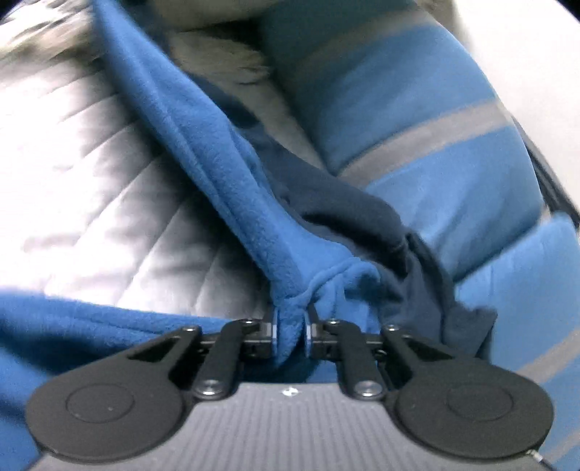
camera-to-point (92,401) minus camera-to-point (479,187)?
-249 millimetres
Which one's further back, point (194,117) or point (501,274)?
point (501,274)
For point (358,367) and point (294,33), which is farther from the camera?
point (294,33)
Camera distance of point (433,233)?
316 millimetres
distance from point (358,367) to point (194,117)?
134 millimetres
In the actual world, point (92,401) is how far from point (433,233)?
363 millimetres
